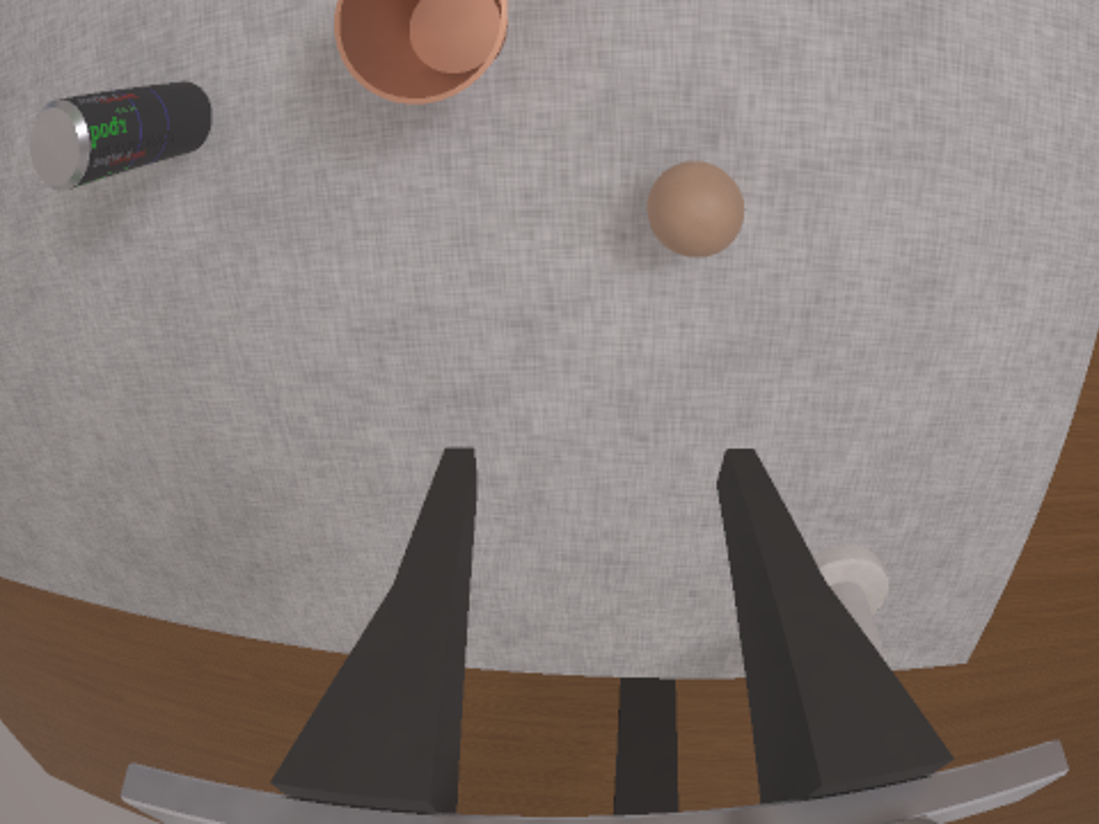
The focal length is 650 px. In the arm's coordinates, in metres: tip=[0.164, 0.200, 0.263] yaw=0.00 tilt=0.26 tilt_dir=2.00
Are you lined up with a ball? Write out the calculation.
Ball: pixel (694, 209)
Where the gripper would land: (619, 192)
Offset right in the picture ≈ 0.041 m
Offset up in the picture ≈ 0.002 m
Picture right, in the arm's axes = (cos(yaw), sin(yaw)) = (cos(0.00), sin(0.00)) = (1.000, 0.000)
Picture up, in the arm's axes = (-sin(yaw), cos(yaw)) = (0.000, 1.000)
Move = offset right * picture right + offset up * picture up = 0.041 * (1.000, 0.000) + 0.002 * (0.000, 1.000) = (0.041, 0.002) m
Goal = tip + move = (0.164, 0.200) + (0.041, 0.002) = (0.205, 0.202) m
Distance to move = sqrt(0.041^2 + 0.002^2) = 0.041 m
Lined up (within 0.02 m)? 0.041 >= 0.02, so no
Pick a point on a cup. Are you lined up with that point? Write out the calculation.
Cup: pixel (420, 44)
Where the gripper would land: (619, 192)
Offset right in the picture ≈ -0.123 m
Offset up in the picture ≈ 0.093 m
Picture right, in the arm's axes = (cos(yaw), sin(yaw)) = (cos(0.00), sin(0.00)) = (1.000, 0.000)
Picture up, in the arm's axes = (-sin(yaw), cos(yaw)) = (0.000, 1.000)
Move = offset right * picture right + offset up * picture up = -0.123 * (1.000, 0.000) + 0.093 * (0.000, 1.000) = (-0.123, 0.093) m
Goal = tip + move = (0.164, 0.200) + (-0.123, 0.093) = (0.041, 0.293) m
Distance to move = sqrt((-0.123)^2 + 0.093^2) = 0.154 m
Lined up (within 0.02 m)? 0.154 >= 0.02, so no
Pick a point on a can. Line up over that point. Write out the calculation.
Can: pixel (117, 131)
Where the gripper would land: (619, 192)
Offset right in the picture ≈ -0.278 m
Offset up in the picture ≈ 0.062 m
Picture right, in the arm's axes = (cos(yaw), sin(yaw)) = (cos(0.00), sin(0.00)) = (1.000, 0.000)
Picture up, in the arm's axes = (-sin(yaw), cos(yaw)) = (0.000, 1.000)
Move = offset right * picture right + offset up * picture up = -0.278 * (1.000, 0.000) + 0.062 * (0.000, 1.000) = (-0.278, 0.062) m
Goal = tip + move = (0.164, 0.200) + (-0.278, 0.062) = (-0.114, 0.262) m
Distance to move = sqrt((-0.278)^2 + 0.062^2) = 0.285 m
Lined up already (within 0.02 m)? 0.285 >= 0.02, so no
